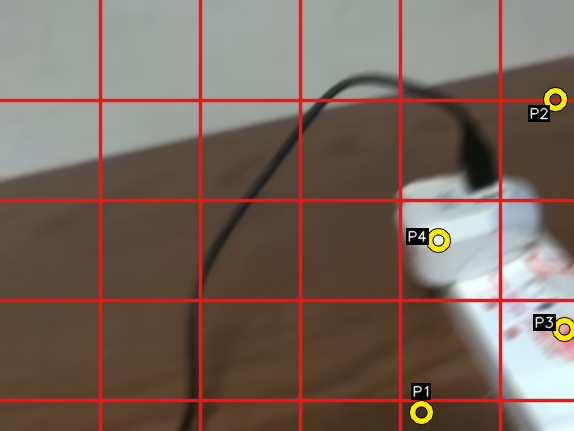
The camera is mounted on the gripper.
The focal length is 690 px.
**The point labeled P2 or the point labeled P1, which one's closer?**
The point labeled P1

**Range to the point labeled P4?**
Approx. 35.3 cm

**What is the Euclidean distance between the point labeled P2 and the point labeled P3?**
Approx. 31.1 cm

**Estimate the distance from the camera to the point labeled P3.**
Approx. 30.1 cm

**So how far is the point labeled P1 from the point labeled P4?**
Approx. 8.8 cm

